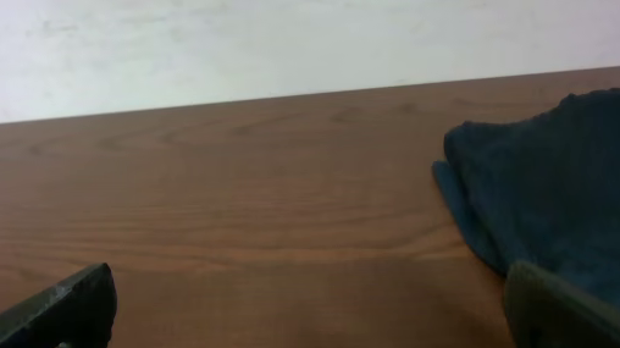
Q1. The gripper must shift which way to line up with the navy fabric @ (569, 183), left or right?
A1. right

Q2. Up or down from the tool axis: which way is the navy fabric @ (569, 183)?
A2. down

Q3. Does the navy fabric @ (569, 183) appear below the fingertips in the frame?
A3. no

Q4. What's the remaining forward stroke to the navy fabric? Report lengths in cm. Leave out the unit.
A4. 21.3

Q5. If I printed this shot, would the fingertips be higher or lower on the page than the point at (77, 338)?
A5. higher

